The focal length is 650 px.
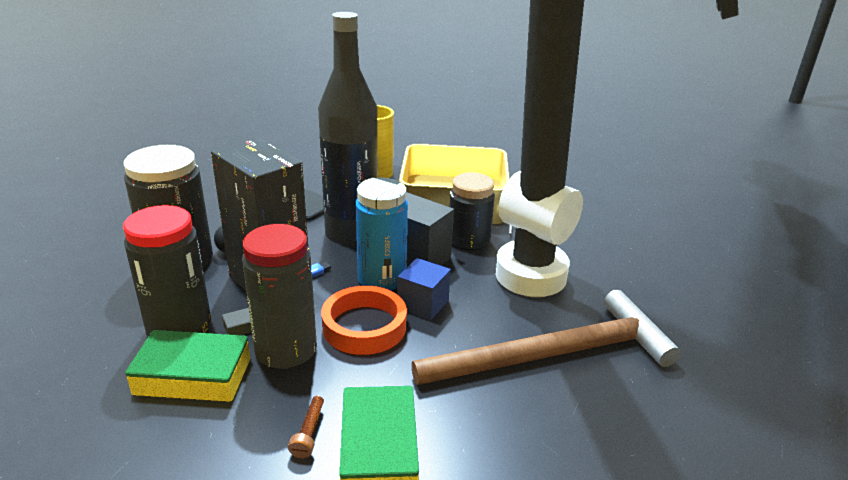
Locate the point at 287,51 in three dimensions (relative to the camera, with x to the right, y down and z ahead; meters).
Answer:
(-0.365, -0.504, 1.734)

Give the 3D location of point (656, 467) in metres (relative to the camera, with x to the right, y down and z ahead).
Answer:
(0.211, 0.206, 0.588)

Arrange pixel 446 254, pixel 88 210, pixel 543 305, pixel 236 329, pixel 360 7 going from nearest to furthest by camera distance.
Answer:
pixel 236 329, pixel 543 305, pixel 446 254, pixel 88 210, pixel 360 7

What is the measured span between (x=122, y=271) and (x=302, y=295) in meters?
0.323

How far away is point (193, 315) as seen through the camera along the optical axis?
697 millimetres

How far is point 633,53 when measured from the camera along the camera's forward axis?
5.991 ft

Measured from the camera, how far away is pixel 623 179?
111.1cm

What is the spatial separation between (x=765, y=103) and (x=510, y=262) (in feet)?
3.319

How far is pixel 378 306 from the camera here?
0.777 meters

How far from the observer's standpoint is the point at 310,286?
2.150 ft

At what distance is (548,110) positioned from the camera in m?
0.689

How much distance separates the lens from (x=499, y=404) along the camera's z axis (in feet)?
2.131

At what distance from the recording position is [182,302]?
68.1 centimetres

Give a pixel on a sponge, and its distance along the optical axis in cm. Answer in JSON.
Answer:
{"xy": [189, 365], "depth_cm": 63.9}

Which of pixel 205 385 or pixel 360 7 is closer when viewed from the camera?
pixel 205 385

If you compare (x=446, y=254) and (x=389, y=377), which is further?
(x=446, y=254)

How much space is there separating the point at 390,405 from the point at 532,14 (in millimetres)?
407

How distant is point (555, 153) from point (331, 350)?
329 millimetres
